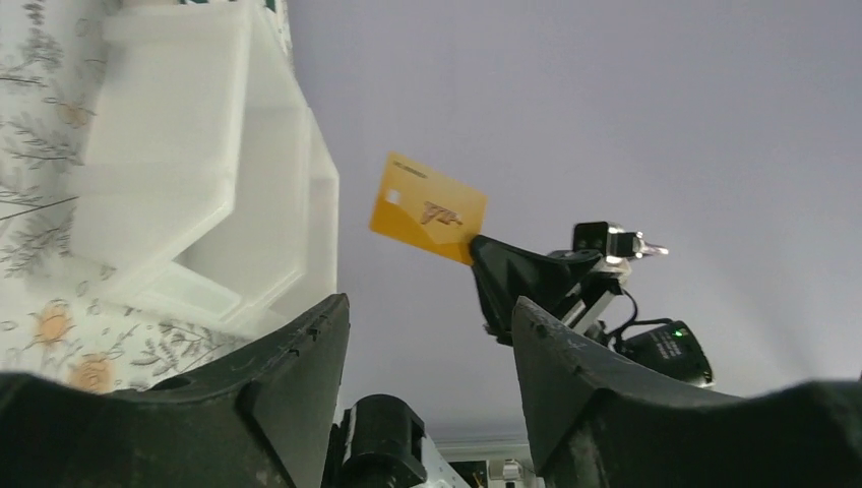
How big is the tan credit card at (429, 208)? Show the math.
Actual size ≈ 7.6 cm
Edges: (379, 191), (481, 226)
Size in pixels = √((481 − 379)² + (226 − 191)²) = 108 px
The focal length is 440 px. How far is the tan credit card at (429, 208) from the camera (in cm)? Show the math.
Distance from the camera = focal length × actual size ÷ size in pixels = 440 × 7.6 ÷ 108 = 31.0 cm
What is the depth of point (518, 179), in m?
0.667
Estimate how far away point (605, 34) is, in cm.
61.1
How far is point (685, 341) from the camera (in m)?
0.349
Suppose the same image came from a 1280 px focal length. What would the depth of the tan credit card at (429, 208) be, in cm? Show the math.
Distance from the camera = focal length × actual size ÷ size in pixels = 1280 × 7.6 ÷ 108 = 90.1 cm
